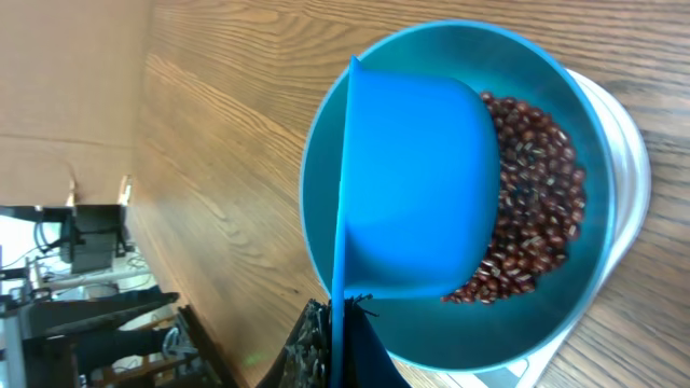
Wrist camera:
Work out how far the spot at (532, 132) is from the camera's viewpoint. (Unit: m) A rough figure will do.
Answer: about 0.18 m
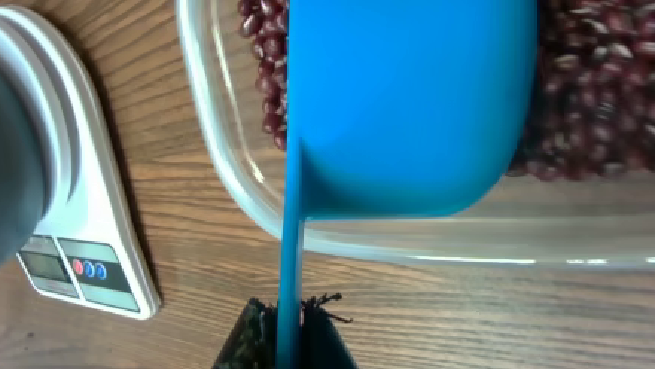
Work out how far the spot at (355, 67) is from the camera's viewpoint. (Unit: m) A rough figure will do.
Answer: about 0.09 m
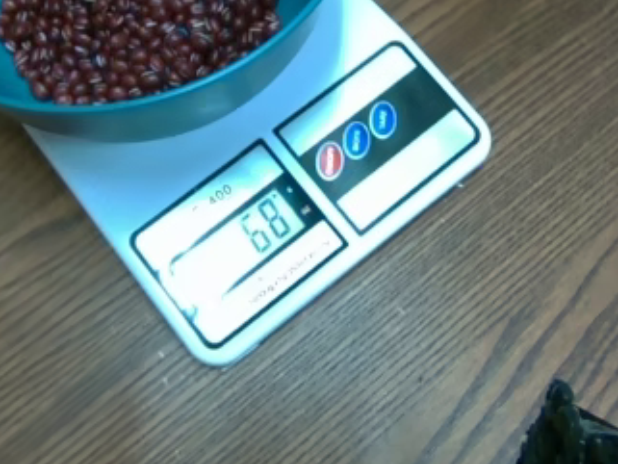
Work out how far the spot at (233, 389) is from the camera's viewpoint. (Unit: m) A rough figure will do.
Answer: about 0.25 m
